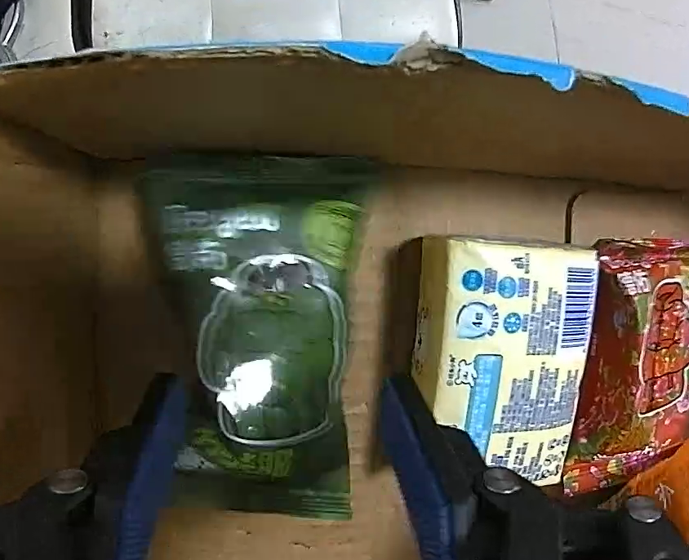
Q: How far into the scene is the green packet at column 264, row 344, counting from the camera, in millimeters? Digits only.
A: 154
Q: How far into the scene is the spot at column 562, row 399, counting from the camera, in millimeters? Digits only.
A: 167
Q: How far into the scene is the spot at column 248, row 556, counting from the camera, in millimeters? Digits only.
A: 199
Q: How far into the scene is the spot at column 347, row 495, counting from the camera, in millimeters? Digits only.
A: 167
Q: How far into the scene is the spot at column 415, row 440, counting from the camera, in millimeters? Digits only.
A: 93
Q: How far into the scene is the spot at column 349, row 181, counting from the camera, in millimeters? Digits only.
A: 168
